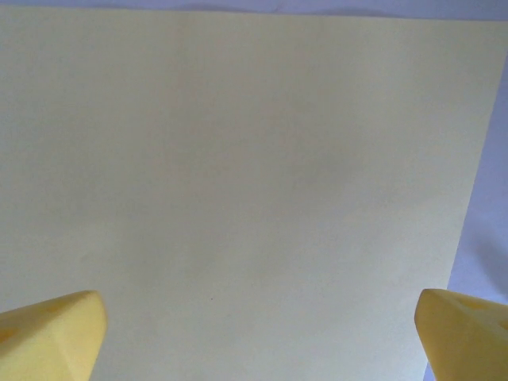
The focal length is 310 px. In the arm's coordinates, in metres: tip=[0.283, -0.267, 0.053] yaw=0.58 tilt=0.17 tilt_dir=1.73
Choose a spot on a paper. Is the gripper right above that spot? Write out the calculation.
Paper: at (255, 178)
Spot straight below the gripper: (253, 249)
Error right in the image ≈ 0.002 m
Error up in the image ≈ 0.030 m
Image right, in the arm's axes = (cos(yaw), sin(yaw)) = (cos(0.58), sin(0.58)) = (0.836, 0.548)
Image up, in the arm's axes = (-sin(yaw), cos(yaw)) = (-0.548, 0.836)
Move = error right × image right + error up × image up = 0.002 × (0.836, 0.548) + 0.030 × (-0.548, 0.836) = (-0.015, 0.026) m
Goal = tip + move = (0.283, -0.267) + (-0.015, 0.026) = (0.268, -0.241) m
Distance to move = √((-0.015)² + 0.026²) = 0.030 m
Lined up (within 0.02 m)? 0.030 ≥ 0.02, so no
